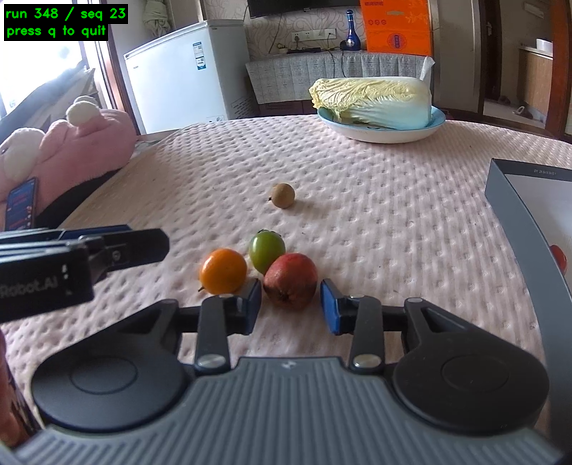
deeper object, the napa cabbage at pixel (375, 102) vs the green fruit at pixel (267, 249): napa cabbage
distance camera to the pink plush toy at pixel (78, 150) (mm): 315
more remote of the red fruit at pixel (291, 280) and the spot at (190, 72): spot at (190, 72)
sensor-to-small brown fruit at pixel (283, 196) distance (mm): 247
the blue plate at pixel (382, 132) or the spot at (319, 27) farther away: spot at (319, 27)
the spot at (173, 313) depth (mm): 78
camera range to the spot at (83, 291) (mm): 69
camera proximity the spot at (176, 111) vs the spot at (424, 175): spot at (424, 175)
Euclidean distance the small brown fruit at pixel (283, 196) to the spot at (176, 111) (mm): 1868
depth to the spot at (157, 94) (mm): 1650
